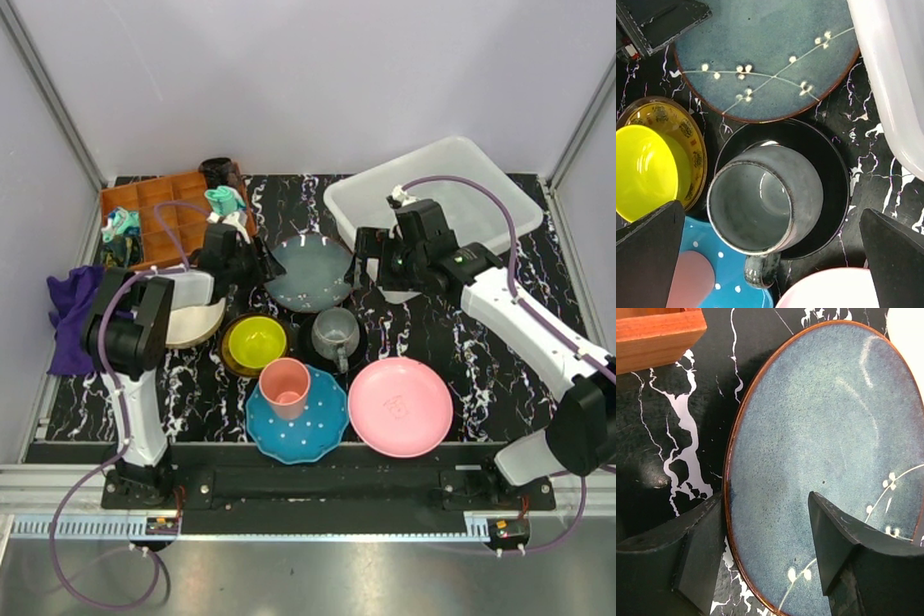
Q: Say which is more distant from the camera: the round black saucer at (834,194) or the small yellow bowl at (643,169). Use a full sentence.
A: Of the pair the round black saucer at (834,194) and the small yellow bowl at (643,169), the one farther out is the small yellow bowl.
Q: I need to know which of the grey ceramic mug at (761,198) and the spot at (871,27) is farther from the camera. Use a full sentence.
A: Of the two, the grey ceramic mug at (761,198) and the spot at (871,27), the farther is the grey ceramic mug at (761,198).
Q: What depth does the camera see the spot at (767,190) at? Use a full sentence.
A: The estimated depth of the spot at (767,190) from the camera is 34.3 centimetres.
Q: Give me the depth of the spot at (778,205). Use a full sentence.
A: Looking through the camera, the spot at (778,205) is about 34.3 centimetres away.
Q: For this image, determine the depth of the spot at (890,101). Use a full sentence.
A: The camera is separated from the spot at (890,101) by 17.6 centimetres.
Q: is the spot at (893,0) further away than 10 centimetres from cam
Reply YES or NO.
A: YES
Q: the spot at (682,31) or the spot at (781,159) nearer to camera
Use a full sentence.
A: Between the spot at (682,31) and the spot at (781,159), the lens is nearest to the spot at (781,159).
